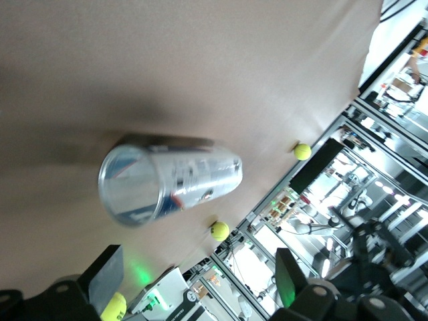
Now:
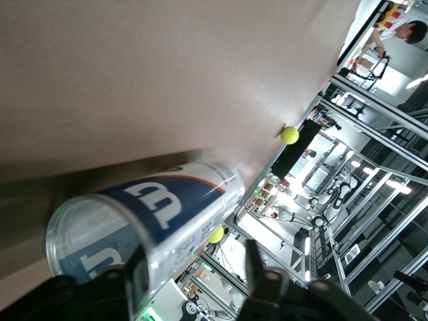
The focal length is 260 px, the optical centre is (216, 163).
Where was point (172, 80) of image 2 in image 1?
[176, 108]
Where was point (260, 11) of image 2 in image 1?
[245, 63]
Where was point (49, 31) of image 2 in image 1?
[110, 90]
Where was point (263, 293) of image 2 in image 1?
on the gripper
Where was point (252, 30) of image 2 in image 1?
[240, 74]
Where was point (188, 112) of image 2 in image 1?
[189, 127]
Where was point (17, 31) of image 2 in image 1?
[98, 92]
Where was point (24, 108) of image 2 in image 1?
[94, 123]
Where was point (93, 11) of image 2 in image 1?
[131, 80]
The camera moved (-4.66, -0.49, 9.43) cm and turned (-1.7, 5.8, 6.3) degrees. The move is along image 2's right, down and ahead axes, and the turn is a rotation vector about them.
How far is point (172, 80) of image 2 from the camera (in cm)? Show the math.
In image 1: (176, 108)
Lens distortion: small
Corrected for the turn = (176, 108) rotated by (1.7, -5.8, -6.3) degrees = (142, 105)
Shift in x = 142 - 172 = -30 px
Pixels from centre = 142 - 216 = -74 px
Depth = (focal length * move right - pixels from centre * move ahead) / shift = (260 * (-4.66) - (-74) * 9.43) / (-30) = (-1211.6 - (-697.82)) / (-30) = -513.78 / (-30) = 17.1 cm
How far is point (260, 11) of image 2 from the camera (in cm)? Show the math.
In image 1: (245, 63)
Lens distortion: small
Corrected for the turn = (245, 63) rotated by (1.7, -5.8, -6.3) degrees = (207, 53)
Shift in x = 207 - 260 = -53 px
Pixels from centre = 207 - 216 = -9 px
Depth = (focal length * move right - pixels from centre * move ahead) / shift = (260 * (-4.66) - (-9) * 9.43) / (-53) = (-1211.6 - (-84.87)) / (-53) = -1126.73 / (-53) = 21.3 cm
